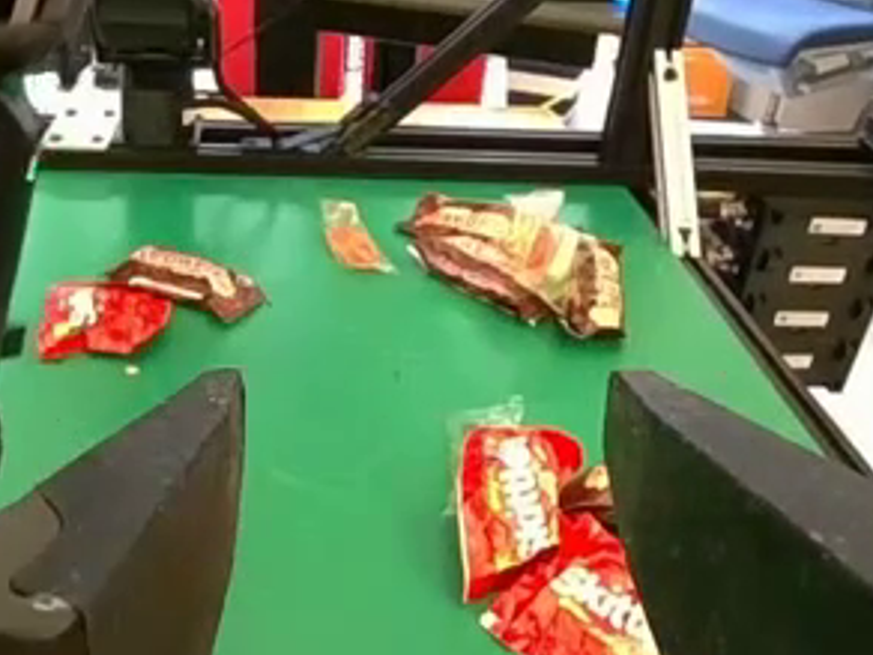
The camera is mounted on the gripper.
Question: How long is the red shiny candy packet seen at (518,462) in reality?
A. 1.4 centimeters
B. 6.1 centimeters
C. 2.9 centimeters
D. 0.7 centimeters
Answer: B

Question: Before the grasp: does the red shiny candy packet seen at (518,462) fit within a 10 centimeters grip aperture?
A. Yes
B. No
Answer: A

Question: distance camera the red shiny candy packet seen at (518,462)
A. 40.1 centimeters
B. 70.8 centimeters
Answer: A

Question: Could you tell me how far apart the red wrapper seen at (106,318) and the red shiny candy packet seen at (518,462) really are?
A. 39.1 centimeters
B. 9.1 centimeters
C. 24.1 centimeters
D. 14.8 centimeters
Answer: C

